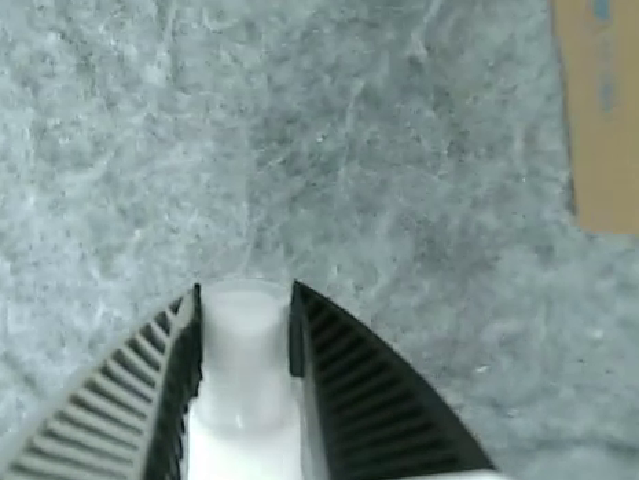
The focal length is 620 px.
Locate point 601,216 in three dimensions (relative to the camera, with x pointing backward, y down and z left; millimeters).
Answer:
(-181, -7, -80)

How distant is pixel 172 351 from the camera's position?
0.366 ft

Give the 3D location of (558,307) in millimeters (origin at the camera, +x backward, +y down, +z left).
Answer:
(-200, 21, -75)

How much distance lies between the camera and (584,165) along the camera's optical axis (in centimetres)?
18.7

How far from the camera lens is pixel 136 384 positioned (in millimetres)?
102

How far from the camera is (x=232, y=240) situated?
19.3 cm

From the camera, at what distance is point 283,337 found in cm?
13.3

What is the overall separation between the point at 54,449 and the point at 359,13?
0.151 metres

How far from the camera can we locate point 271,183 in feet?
0.629

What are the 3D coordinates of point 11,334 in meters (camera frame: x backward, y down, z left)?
(-0.193, 0.030, 0.098)

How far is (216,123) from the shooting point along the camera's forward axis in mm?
190

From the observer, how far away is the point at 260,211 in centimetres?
19.2

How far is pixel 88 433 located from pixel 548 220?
0.505 feet

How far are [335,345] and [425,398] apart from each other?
0.022 metres

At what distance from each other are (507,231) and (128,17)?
0.134 m

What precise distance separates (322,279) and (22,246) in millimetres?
96

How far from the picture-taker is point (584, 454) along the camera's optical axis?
0.670 feet
